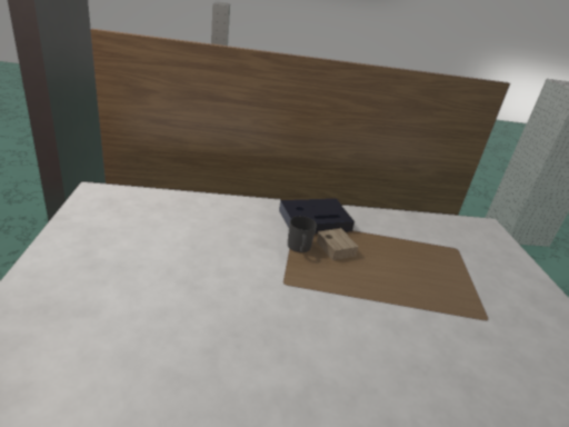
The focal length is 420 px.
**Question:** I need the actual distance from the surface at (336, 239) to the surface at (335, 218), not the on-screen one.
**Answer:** 0.11 metres

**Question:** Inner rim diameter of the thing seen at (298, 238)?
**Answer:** 0.07 metres

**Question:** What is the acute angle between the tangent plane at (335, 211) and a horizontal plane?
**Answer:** 3 degrees

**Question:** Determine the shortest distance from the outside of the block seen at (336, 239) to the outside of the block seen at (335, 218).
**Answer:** 0.03 metres

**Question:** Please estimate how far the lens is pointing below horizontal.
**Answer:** 30 degrees

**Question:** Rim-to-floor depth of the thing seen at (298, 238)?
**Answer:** 0.07 metres

